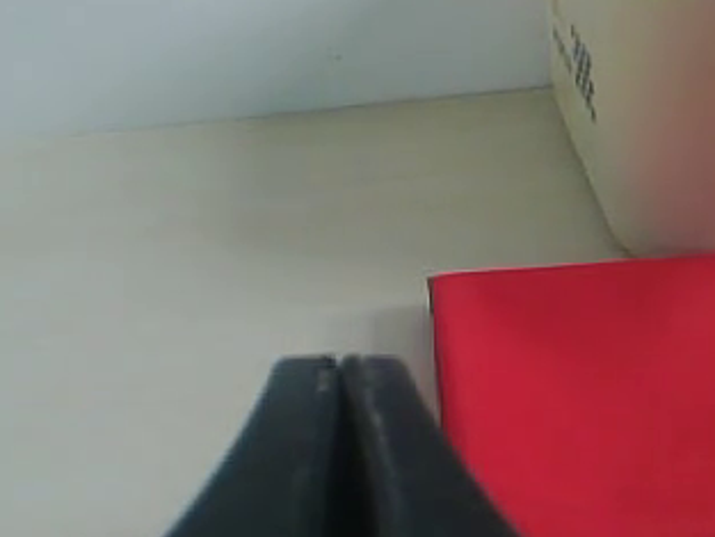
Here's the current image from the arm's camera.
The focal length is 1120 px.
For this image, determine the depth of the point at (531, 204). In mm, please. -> approx. 565 millimetres
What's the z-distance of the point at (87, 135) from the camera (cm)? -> approx. 68.7 centimetres
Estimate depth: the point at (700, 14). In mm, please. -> approx. 419 millimetres
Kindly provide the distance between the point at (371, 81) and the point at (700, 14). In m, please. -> approx. 0.284 metres
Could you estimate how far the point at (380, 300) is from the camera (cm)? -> approx. 50.7 centimetres
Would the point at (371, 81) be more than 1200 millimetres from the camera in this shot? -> nope
